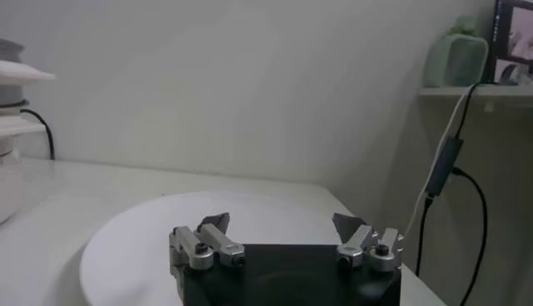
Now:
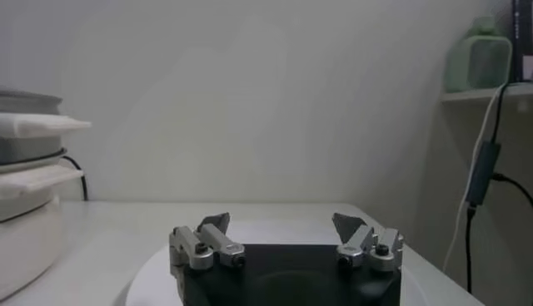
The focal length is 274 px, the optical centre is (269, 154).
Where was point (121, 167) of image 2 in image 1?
[90, 127]
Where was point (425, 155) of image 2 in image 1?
[396, 144]
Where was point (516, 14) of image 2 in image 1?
[497, 17]
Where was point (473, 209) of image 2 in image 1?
[431, 198]
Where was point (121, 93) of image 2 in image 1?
[94, 49]
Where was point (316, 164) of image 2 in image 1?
[291, 143]
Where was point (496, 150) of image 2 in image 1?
[458, 146]
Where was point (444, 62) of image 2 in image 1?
[424, 56]
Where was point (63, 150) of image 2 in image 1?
[25, 101]
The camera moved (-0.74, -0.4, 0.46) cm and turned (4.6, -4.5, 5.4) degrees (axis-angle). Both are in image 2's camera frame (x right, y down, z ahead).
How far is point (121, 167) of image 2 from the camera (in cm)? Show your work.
Same point in image 1: (90, 127)
Lens distortion: small
Corrected for the turn = (90, 127) rotated by (-4.6, 4.5, -5.4) degrees = (119, 165)
Parallax in x = 119 - 121 = -2 px, too small to triangulate
Depth ≈ 61.2 cm
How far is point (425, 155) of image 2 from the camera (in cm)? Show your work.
Same point in image 1: (396, 144)
Lens distortion: small
Corrected for the turn = (396, 144) rotated by (-4.6, 4.5, -5.4) degrees = (422, 153)
Parallax in x = 422 - 425 = -3 px, too small to triangulate
Depth ≈ 70.5 cm
